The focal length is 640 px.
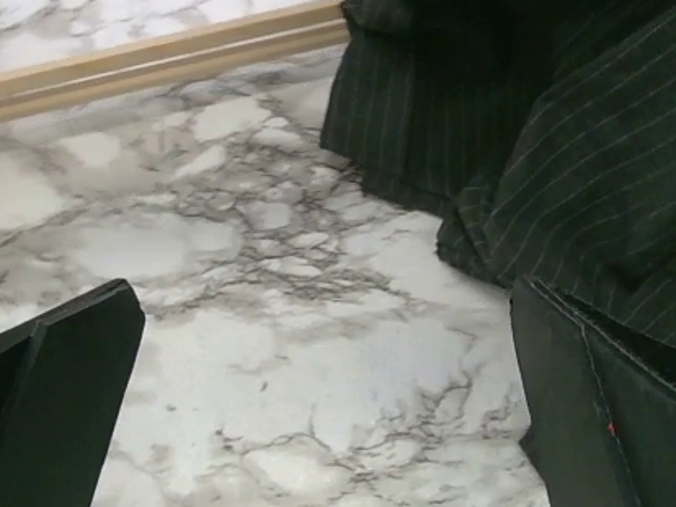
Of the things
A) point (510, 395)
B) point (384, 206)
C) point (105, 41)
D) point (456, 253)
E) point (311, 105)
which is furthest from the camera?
point (105, 41)

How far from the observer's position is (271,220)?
1.431 ft

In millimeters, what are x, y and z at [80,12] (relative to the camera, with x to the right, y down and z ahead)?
(-227, -213, 554)

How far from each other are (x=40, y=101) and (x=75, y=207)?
0.278ft

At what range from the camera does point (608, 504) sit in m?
0.097

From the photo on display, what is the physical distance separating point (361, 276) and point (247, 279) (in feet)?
0.242

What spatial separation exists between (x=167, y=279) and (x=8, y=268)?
0.368 feet

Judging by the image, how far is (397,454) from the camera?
0.358 metres

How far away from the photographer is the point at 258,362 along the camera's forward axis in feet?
1.281

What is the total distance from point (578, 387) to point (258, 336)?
1.000 ft

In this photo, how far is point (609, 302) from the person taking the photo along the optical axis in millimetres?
321

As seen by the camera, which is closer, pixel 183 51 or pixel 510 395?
pixel 510 395

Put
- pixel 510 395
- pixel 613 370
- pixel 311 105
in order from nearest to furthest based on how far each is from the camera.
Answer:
pixel 613 370 → pixel 510 395 → pixel 311 105

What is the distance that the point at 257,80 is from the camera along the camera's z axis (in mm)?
497

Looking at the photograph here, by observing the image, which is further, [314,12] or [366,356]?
[314,12]

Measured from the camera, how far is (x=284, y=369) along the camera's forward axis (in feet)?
1.269

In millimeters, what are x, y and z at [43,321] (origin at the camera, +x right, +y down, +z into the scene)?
(-51, 12, 113)

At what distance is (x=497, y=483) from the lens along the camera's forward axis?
0.347 m

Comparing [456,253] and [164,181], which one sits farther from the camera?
[164,181]

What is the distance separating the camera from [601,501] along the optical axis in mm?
99

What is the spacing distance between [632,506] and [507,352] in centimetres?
29.8

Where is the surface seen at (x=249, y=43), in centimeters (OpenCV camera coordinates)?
(-6.7, -15.8, 47.3)
